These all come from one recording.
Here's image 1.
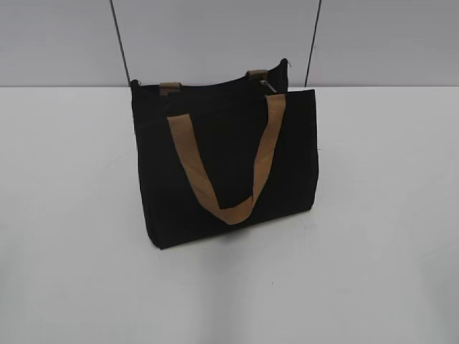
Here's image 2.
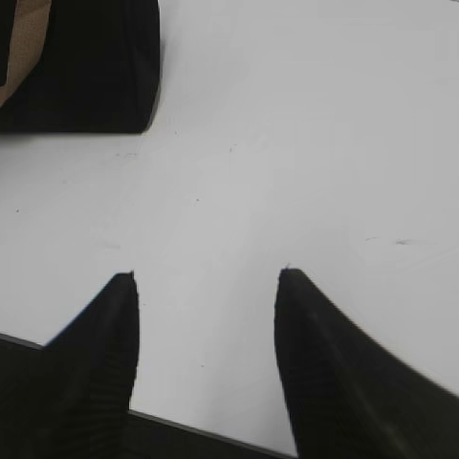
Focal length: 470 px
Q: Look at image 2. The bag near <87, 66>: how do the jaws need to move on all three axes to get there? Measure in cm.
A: 9.6cm to the left; 2.1cm up; 31.0cm forward
